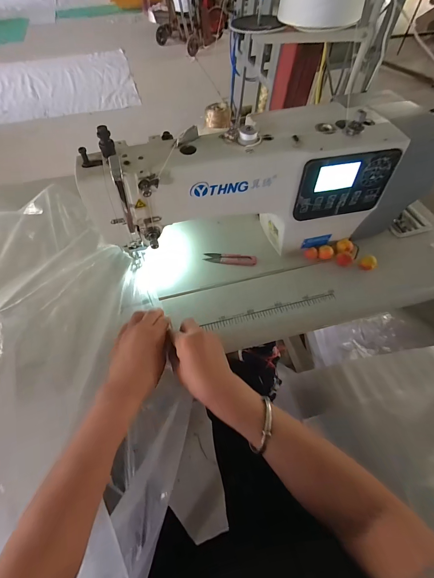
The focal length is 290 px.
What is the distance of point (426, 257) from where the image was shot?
0.598 m

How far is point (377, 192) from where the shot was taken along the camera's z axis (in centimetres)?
45.7

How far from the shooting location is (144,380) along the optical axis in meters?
0.374

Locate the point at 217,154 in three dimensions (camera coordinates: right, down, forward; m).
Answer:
(-0.001, -0.183, 0.374)

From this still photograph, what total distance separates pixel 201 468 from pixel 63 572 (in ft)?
2.342

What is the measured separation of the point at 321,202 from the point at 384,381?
1.721 feet

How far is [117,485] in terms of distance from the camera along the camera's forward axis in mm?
456

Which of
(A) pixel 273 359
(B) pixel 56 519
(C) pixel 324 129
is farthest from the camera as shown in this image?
(A) pixel 273 359

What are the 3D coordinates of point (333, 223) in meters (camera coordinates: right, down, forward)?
(0.208, -0.123, 0.537)

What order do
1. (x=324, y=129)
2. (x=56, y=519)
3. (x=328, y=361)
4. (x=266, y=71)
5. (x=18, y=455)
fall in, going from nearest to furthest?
(x=56, y=519)
(x=18, y=455)
(x=324, y=129)
(x=328, y=361)
(x=266, y=71)

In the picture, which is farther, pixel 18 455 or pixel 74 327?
pixel 74 327

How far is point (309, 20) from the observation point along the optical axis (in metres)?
0.521

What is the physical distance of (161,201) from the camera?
38.5 cm

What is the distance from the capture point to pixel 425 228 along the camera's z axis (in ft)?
1.994

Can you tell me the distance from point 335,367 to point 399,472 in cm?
22.2

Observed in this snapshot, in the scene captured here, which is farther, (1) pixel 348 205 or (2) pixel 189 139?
(1) pixel 348 205

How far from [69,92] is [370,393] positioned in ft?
9.302

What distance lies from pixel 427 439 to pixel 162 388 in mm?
583

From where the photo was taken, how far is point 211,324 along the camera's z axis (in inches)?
19.07

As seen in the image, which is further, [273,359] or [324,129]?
[273,359]

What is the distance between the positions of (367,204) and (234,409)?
37.7cm

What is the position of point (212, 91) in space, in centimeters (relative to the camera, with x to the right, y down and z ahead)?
(-5.0, -169.9, 231.7)

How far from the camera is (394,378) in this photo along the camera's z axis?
2.496ft
